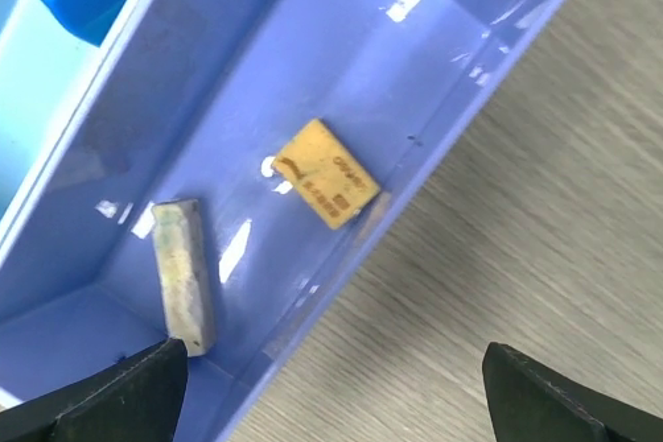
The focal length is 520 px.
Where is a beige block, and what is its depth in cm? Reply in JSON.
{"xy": [326, 174], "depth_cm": 17.4}
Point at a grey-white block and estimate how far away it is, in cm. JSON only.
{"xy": [184, 286], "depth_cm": 17.8}
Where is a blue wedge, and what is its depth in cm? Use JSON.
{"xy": [82, 1], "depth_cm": 13.8}
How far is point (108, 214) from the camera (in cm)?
17.0
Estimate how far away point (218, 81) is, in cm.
18.0
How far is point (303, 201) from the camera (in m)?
0.190
